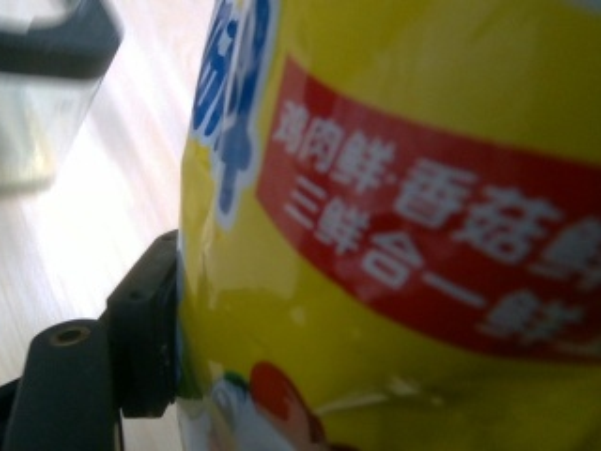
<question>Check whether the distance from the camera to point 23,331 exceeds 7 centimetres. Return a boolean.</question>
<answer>True</answer>
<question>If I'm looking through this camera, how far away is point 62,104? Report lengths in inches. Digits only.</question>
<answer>5.6</answer>
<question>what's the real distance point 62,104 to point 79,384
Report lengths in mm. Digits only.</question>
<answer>118</answer>
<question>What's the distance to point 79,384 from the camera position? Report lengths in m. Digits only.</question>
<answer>0.061</answer>
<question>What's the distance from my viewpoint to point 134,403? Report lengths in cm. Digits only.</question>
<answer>7.9</answer>
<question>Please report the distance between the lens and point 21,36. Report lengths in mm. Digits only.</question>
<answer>108</answer>
